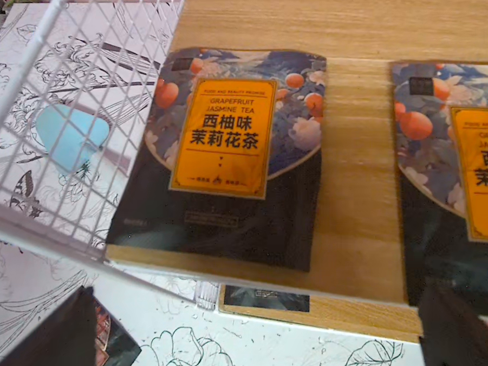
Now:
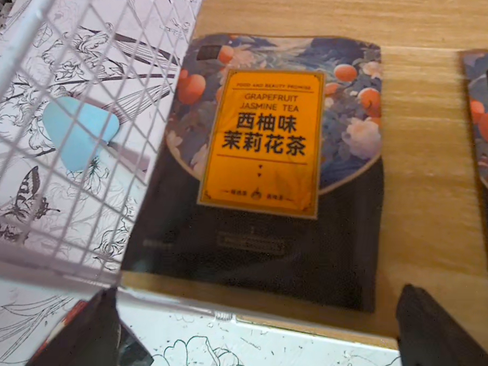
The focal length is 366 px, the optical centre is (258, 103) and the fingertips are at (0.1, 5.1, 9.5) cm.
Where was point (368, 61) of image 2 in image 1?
[314, 70]
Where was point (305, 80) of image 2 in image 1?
[261, 87]
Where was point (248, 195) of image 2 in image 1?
[211, 181]
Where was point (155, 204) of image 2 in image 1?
[134, 191]
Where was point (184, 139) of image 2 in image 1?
[160, 137]
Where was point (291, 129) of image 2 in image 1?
[247, 127]
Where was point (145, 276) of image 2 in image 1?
[126, 249]
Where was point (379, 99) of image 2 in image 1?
[322, 102]
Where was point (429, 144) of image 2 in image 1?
[361, 139]
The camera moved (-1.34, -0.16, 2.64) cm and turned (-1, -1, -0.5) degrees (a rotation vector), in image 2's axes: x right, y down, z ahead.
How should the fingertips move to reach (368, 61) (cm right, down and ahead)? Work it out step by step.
Match in image 1: (314, 70)
Lens distortion: small
Without the rotation = (314, 70) rotated by (1, 1, 0.5) degrees = (321, 64)
Disparity in x = 321 - 368 = -47 px
Pixels from centre = 321 - 258 = 63 px
Depth = (focal length * move right - pixels from centre * move ahead) / disparity = (366 * (-1.34) - 63 * 2.64) / (-47) = (-490.44 - 166.32) / (-47) = -656.76 / (-47) = 14.0 cm
Right of the camera = (x - centre x) * depth / focal length = (368 - 258) * 14.0 / 366 = 4.2 cm
Down from the camera = (y - centre y) * depth / focal length = (61 - 103) * 14.0 / 366 = -1.6 cm
From the fingertips = (right, down, depth) - fingertips = (4.2, -1.6, 14.0) - (0.1, 5.1, 9.5) = (4.1, -6.7, 4.5) cm
If I closed now, would that point be between the fingertips? no
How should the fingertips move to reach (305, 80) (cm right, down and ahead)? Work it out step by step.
Match in image 1: (261, 87)
Lens distortion: small
Without the rotation = (261, 87) rotated by (1, 1, 0.5) degrees = (268, 81)
Disparity in x = 268 - 305 = -37 px
Pixels from centre = 268 - 258 = 10 px
Depth = (focal length * move right - pixels from centre * move ahead) / disparity = (366 * (-1.34) - 10 * 2.64) / (-37) = (-490.44 - 26.4) / (-37) = -516.84 / (-37) = 14.0 cm
Right of the camera = (x - centre x) * depth / focal length = (305 - 258) * 14.0 / 366 = 1.8 cm
Down from the camera = (y - centre y) * depth / focal length = (80 - 103) * 14.0 / 366 = -0.9 cm
From the fingertips = (right, down, depth) - fingertips = (1.8, -0.9, 14.0) - (0.1, 5.1, 9.5) = (1.7, -6.0, 4.5) cm
If I closed now, would that point be between the fingertips? no
